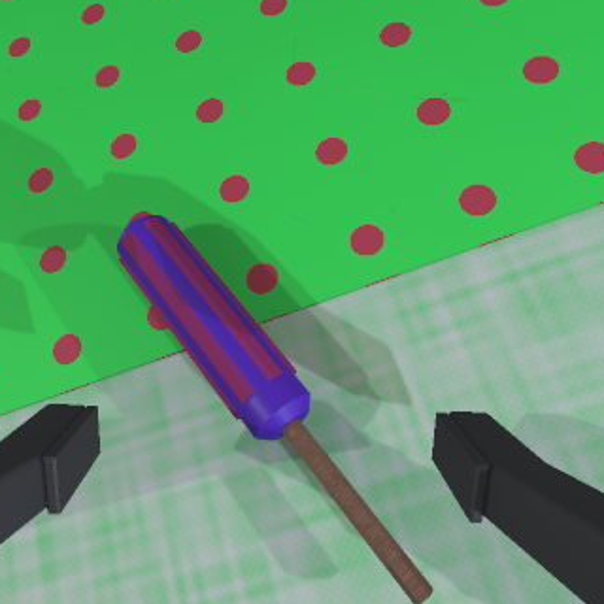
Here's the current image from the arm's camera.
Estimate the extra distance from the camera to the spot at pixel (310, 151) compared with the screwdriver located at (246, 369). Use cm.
Looks like 3.8 cm.
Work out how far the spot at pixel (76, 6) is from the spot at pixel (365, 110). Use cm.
Just about 12.7 cm.
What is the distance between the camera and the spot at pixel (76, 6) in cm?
20.3 cm, roughly.
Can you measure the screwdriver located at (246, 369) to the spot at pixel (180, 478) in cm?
Around 4.0 cm, point to point.
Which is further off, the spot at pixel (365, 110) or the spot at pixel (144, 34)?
Probably the spot at pixel (144, 34).
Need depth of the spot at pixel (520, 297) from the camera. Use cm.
Depth: 14.2 cm.
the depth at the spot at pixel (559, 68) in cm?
It's 16.0 cm away.
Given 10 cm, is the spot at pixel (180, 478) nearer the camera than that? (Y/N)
N
